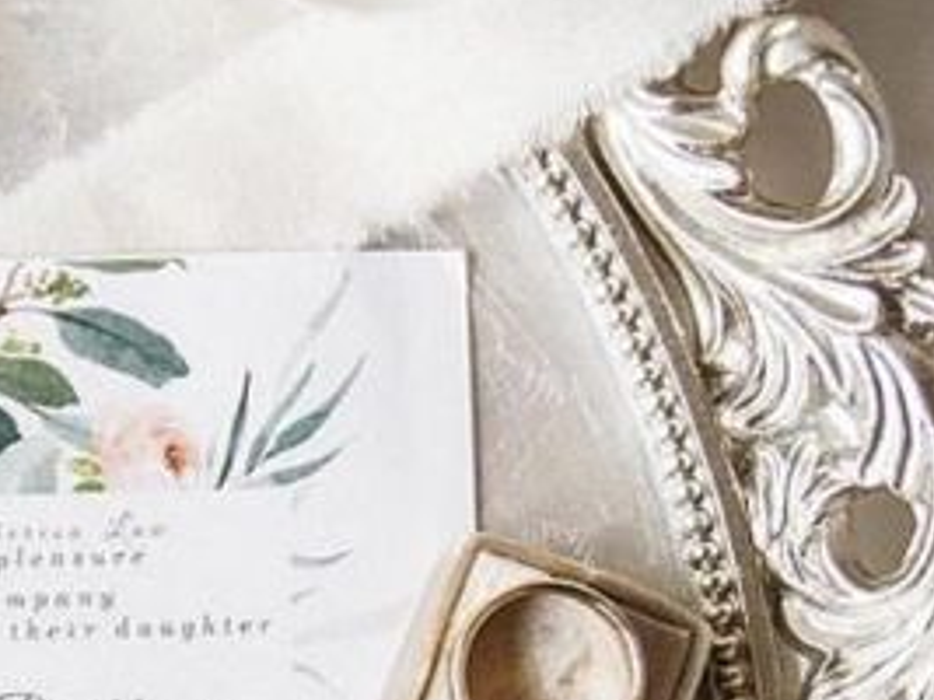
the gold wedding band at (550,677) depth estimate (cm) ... 53.7
